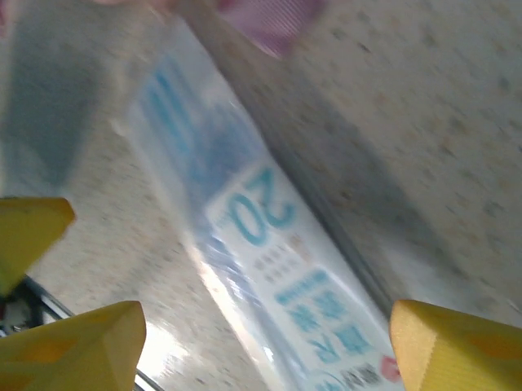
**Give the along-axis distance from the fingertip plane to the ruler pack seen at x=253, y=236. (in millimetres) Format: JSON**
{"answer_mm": 58}

